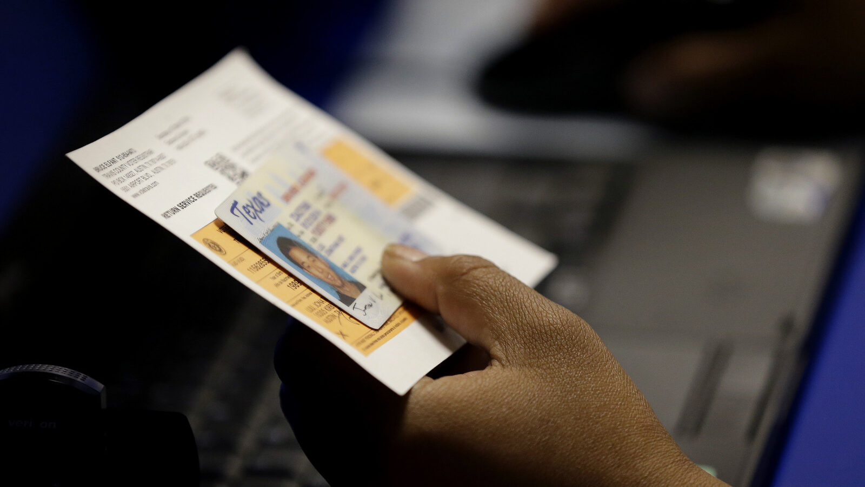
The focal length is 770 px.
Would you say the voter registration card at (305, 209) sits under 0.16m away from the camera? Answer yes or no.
no

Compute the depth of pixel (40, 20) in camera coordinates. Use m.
That's 0.322m.

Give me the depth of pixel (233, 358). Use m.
Roughly 0.328m.

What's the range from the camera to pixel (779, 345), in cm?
Close to 35.5cm.

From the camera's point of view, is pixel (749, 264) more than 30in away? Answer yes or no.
no

